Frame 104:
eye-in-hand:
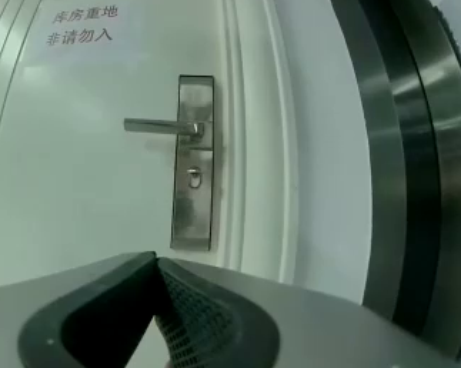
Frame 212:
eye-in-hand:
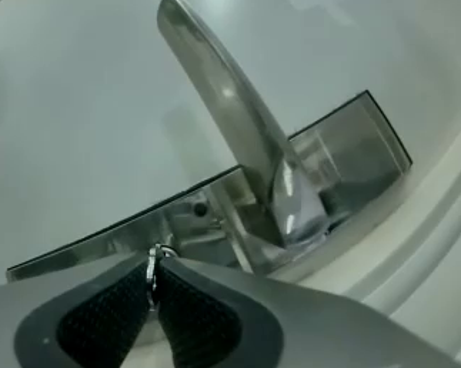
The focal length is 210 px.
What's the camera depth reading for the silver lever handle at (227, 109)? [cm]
roughly 8.5 cm
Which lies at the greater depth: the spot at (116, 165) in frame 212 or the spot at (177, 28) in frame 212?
the spot at (116, 165) in frame 212
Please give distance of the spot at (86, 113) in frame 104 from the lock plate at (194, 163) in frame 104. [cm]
roughly 24.7 cm
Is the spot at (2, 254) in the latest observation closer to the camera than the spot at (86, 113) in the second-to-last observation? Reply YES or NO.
YES
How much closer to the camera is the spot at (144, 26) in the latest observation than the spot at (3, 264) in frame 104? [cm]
13.2 cm
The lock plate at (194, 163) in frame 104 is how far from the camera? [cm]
roughly 38.7 cm
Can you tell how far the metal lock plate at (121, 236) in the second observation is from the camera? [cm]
roughly 13.3 cm
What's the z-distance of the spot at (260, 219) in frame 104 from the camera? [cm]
roughly 36.9 cm
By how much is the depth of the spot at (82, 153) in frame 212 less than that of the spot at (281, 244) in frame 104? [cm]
22.3 cm
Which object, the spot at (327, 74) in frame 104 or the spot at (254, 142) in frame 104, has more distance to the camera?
the spot at (327, 74) in frame 104
